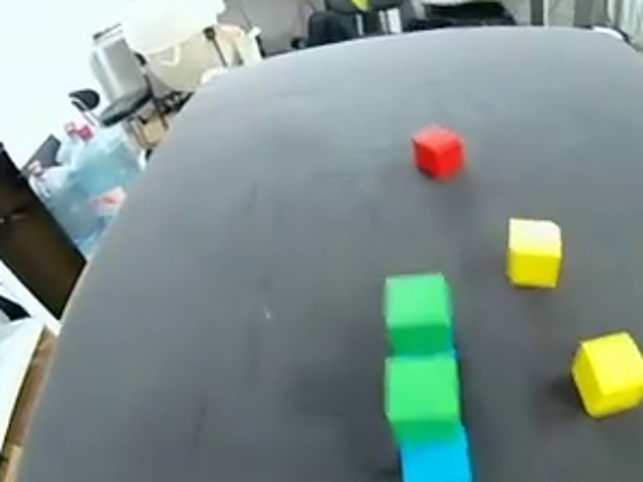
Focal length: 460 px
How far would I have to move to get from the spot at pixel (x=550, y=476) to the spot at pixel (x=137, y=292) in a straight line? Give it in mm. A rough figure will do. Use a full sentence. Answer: From the spot at pixel (x=550, y=476) to the spot at pixel (x=137, y=292) it is 349 mm.
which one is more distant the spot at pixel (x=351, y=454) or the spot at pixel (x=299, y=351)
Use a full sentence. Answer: Between the spot at pixel (x=351, y=454) and the spot at pixel (x=299, y=351), the more distant from the lens is the spot at pixel (x=299, y=351).
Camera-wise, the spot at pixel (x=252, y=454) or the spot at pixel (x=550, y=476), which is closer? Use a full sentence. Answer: Of the spot at pixel (x=252, y=454) and the spot at pixel (x=550, y=476), the shallower in depth is the spot at pixel (x=550, y=476).
